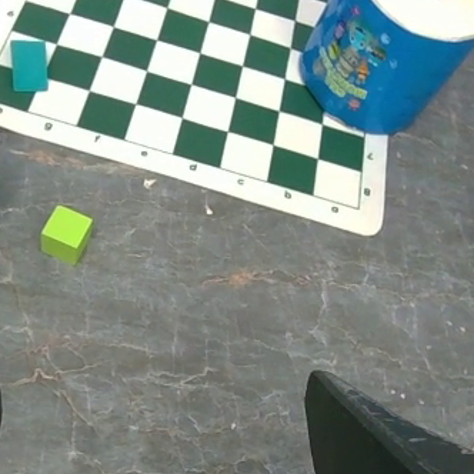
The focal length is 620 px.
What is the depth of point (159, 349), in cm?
39.7
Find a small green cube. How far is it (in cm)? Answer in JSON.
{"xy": [67, 234], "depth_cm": 39.2}
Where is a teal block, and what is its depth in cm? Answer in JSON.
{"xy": [29, 64], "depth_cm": 45.4}
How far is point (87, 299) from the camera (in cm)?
40.2
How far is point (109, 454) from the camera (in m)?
0.36
